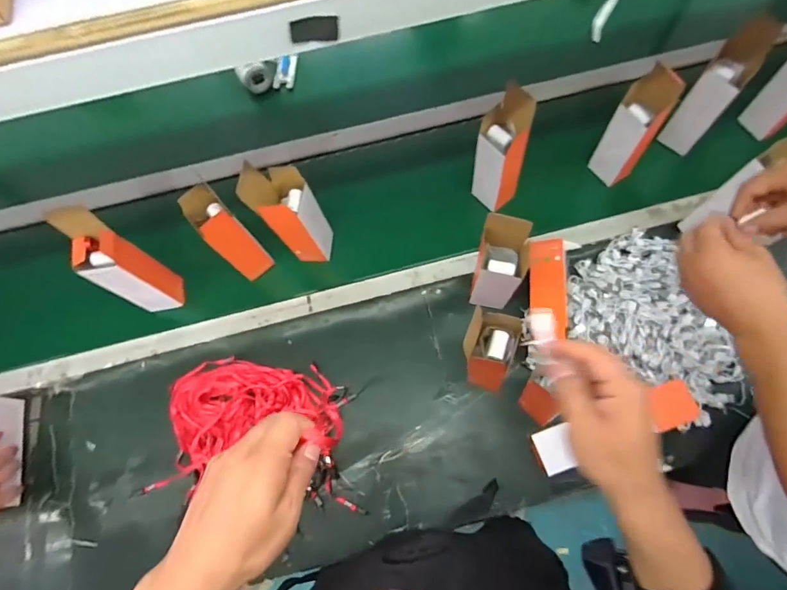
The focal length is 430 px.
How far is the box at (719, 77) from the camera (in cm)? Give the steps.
Endpoints: (771, 16), (672, 149)
Physical size ≈ 29.9 cm
Apparent size = √((771 − 672)² + (149 − 16)²) = 166 px
Distance from the camera = focal length × physical size / apparent size = 430 × 29.9 / 166 = 77.5 cm
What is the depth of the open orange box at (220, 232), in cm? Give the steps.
Endpoints: (186, 191), (262, 276)
Physical size ≈ 19.5 cm
Apparent size = √((262 − 186)² + (276 − 191)²) = 114 px
Distance from the camera = focal length × physical size / apparent size = 430 × 19.5 / 114 = 73.6 cm
